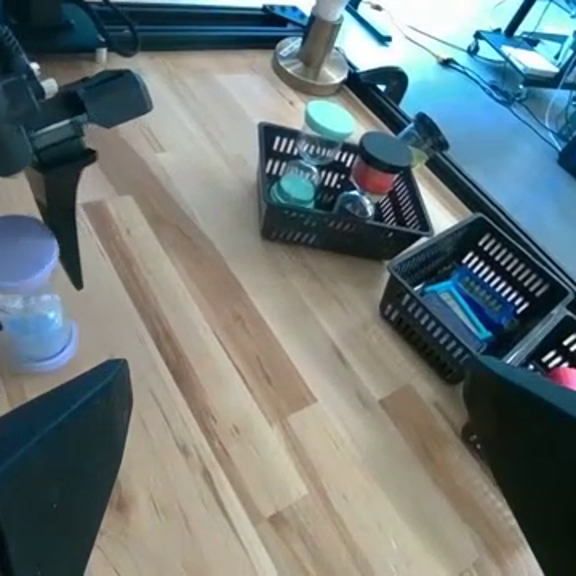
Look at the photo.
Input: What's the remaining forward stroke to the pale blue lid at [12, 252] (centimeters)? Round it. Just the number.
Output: 15
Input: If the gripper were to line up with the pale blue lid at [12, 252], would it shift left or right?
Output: left
